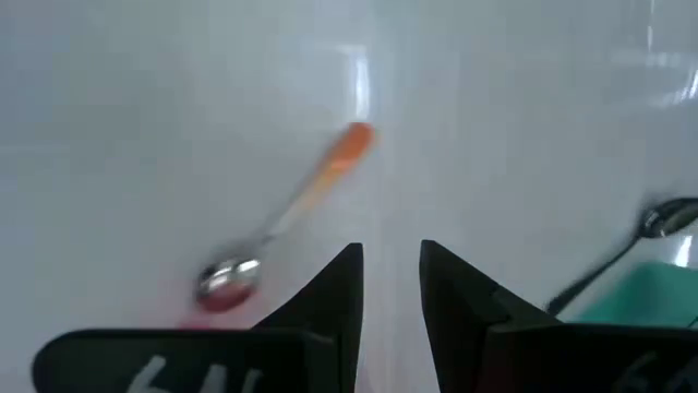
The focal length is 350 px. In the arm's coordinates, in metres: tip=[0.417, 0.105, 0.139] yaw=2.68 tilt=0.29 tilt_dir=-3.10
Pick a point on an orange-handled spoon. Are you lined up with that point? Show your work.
Orange-handled spoon: pixel (290, 218)
Where the gripper would land: (316, 183)
Gap right in the image ~ -0.017 m
Gap up in the image ~ -0.023 m
Image right, in the arm's axes = (cos(yaw), sin(yaw)) = (cos(2.68), sin(2.68)) = (-0.895, 0.445)
Image up, in the arm's axes = (-sin(yaw), cos(yaw)) = (-0.445, -0.895)
Move = gap right * image right + gap up * image up = -0.017 * (-0.895, 0.445) + (-0.023) * (-0.445, -0.895) = (0.025, 0.013) m
Goal = tip + move = (0.417, 0.105) + (0.025, 0.013) = (0.442, 0.118) m
Distance to move = sqrt(0.025**2 + 0.013**2) = 0.028 m
Lined up (within 0.02 m)? 0.028 >= 0.02, so no
